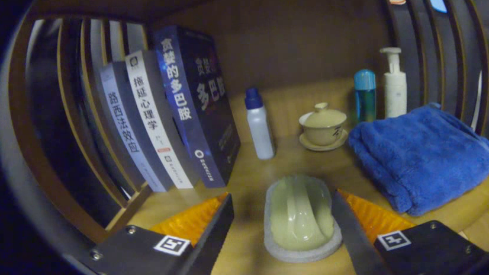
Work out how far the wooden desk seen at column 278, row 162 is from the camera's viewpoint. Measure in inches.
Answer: Approx. 12.1 in
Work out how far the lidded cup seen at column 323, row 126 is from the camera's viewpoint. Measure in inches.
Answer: Approx. 11.1 in
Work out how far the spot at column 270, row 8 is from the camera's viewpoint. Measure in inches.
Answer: Approx. 11.3 in
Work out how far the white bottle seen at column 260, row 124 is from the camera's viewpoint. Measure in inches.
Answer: Approx. 11.8 in
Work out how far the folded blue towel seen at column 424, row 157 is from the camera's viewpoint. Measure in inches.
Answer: Approx. 5.3 in
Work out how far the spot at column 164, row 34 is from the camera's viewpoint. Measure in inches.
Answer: Approx. 7.6 in
